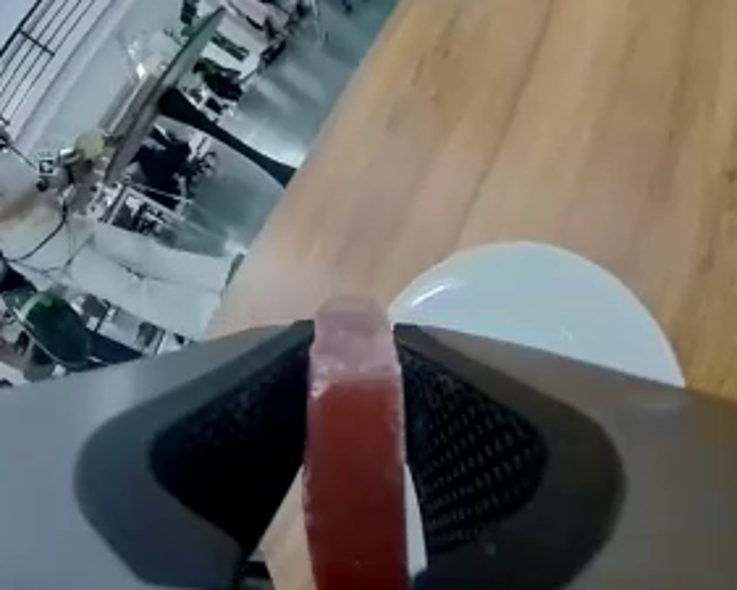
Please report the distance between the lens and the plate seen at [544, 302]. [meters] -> about 0.153 m
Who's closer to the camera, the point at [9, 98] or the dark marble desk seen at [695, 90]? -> not in view
